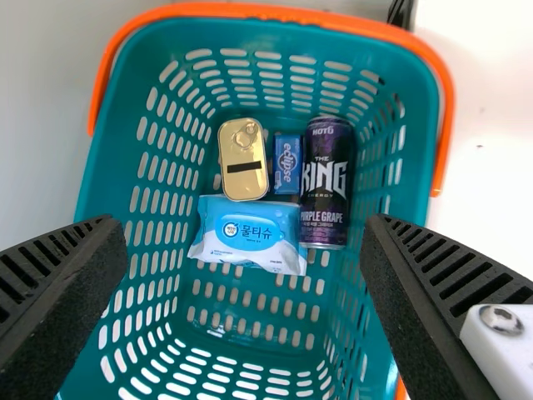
Can I get the width of the dark can in centimetres?
Answer:
Looks like 5.6 cm.
longest dimension the dark can
Answer in centimetres.
Answer:
15.4 cm, roughly.
